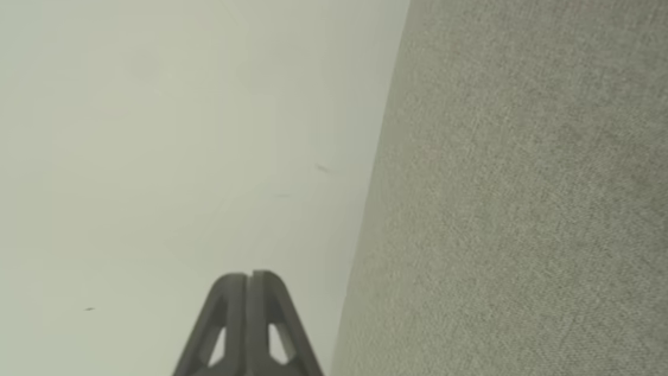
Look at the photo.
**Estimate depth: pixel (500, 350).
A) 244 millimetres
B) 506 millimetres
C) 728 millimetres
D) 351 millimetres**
A

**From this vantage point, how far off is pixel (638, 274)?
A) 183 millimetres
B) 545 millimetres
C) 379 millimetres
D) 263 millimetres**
A

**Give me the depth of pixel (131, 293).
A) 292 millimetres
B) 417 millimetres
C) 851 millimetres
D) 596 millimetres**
D

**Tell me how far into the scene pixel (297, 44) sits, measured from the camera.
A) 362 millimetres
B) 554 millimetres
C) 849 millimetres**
B

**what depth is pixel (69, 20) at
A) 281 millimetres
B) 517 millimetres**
B

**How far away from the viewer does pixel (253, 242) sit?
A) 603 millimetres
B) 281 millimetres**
A

